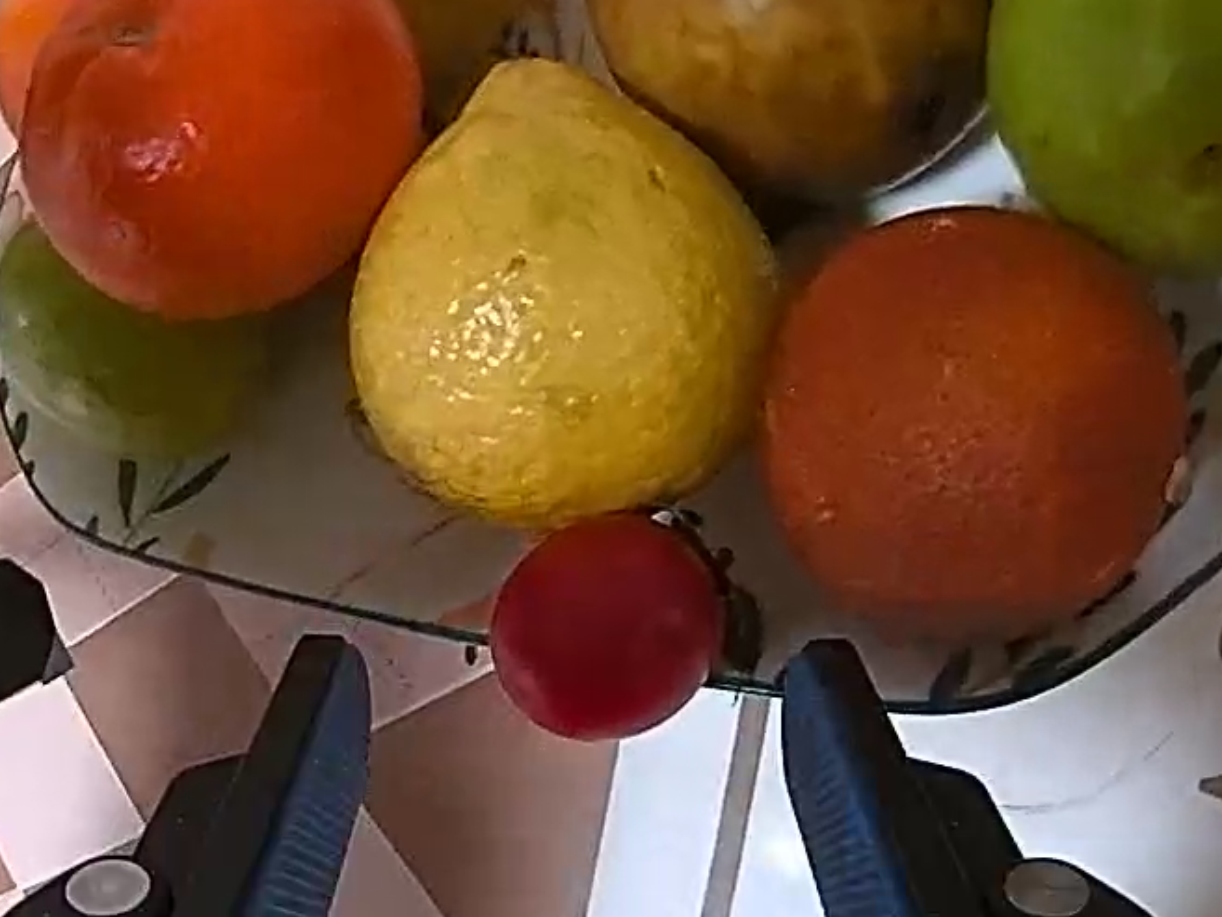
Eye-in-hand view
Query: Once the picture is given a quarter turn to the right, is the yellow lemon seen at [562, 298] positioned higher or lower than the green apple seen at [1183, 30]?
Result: higher
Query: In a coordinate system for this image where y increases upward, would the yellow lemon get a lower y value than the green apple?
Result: yes
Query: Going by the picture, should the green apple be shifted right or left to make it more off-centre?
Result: right
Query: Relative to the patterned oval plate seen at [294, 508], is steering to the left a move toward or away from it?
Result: toward
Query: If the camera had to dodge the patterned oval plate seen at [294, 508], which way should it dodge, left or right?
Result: right
